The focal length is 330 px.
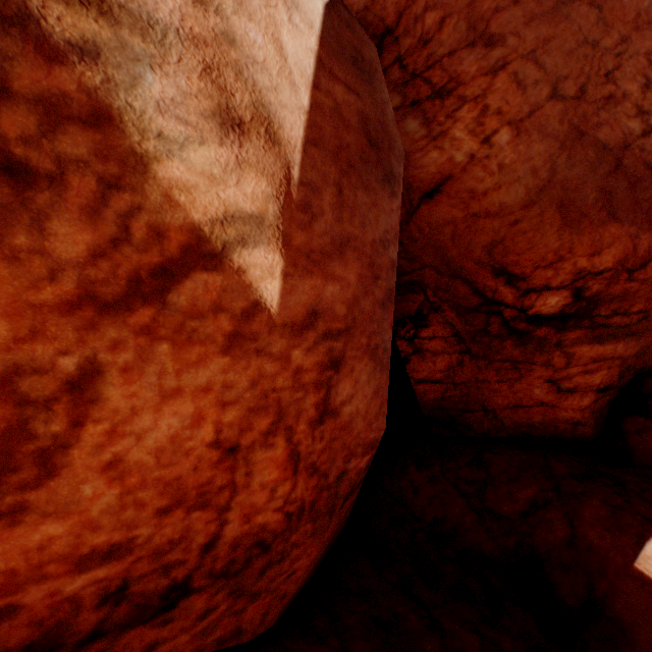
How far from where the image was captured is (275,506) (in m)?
2.98

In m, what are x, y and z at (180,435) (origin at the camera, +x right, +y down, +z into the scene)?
(-1.05, 0.79, 2.35)

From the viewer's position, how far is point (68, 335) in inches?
71.5

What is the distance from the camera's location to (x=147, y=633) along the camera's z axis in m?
2.61

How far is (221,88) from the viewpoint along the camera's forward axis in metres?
2.10

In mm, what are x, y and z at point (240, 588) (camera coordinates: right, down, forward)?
(-781, 2409, 2994)

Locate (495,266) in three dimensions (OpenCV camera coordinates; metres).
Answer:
(3.10, -1.09, 5.96)

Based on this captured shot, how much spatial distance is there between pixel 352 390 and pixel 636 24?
26.2 feet

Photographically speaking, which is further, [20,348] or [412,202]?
[412,202]

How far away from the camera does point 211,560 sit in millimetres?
2762

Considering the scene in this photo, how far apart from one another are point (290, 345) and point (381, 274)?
1590 millimetres

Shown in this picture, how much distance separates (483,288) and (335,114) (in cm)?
463

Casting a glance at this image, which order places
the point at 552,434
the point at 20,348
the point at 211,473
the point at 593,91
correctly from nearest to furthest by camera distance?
the point at 20,348 < the point at 211,473 < the point at 593,91 < the point at 552,434

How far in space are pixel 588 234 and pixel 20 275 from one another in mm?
7070

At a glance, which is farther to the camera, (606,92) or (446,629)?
(606,92)

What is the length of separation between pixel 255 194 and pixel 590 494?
6928 millimetres

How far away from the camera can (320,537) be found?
369cm

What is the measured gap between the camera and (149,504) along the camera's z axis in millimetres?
2367

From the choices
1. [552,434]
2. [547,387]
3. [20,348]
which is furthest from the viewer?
[552,434]

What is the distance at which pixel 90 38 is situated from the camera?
61.7 inches

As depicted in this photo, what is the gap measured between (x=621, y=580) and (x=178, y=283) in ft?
21.3

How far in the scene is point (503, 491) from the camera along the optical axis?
6035mm

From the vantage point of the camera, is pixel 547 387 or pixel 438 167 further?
pixel 547 387
